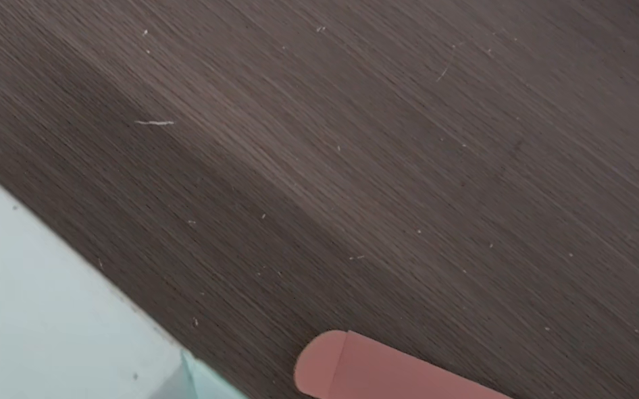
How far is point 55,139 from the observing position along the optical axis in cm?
23.5

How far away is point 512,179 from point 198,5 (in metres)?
0.220

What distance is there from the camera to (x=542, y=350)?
1.014 ft

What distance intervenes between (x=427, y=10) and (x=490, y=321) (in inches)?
7.51

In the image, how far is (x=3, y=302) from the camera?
3.00 inches

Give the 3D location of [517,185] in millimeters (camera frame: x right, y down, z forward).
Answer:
(111, -5, 336)

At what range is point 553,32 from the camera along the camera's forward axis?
38.1cm

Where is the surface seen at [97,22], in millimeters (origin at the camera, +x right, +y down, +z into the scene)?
(-136, -104, 265)

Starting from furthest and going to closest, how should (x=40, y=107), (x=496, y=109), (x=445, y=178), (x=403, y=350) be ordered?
(x=496, y=109), (x=445, y=178), (x=403, y=350), (x=40, y=107)

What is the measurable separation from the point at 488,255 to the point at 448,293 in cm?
3.5

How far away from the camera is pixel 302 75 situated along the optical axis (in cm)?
30.5

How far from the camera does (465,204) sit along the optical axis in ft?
1.047

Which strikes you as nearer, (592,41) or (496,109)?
(496,109)

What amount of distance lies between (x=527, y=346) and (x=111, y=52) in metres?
0.294

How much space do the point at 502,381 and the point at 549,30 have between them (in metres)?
0.220

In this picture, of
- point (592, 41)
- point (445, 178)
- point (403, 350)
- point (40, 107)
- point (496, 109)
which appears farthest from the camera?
point (592, 41)

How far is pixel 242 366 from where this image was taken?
0.240m

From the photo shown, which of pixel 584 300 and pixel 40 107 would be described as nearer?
pixel 40 107

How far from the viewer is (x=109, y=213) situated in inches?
9.28

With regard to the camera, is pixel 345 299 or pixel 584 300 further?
pixel 584 300

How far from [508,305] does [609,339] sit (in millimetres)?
62

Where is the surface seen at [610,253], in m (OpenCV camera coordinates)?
(0.164, 0.034, 0.345)

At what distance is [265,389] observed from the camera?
242 mm
